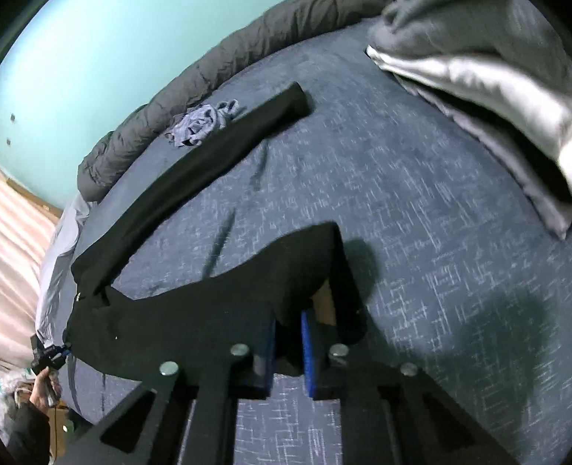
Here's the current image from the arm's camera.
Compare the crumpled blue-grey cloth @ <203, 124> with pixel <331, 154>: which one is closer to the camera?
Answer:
pixel <331, 154>
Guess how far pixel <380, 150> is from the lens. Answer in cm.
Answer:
21.7 cm
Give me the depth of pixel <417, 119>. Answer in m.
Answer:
0.206 m
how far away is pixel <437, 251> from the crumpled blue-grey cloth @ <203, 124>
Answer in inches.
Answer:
20.1 in
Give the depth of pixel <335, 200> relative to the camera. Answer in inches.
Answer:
8.5 in
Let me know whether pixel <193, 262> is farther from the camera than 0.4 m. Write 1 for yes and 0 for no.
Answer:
0
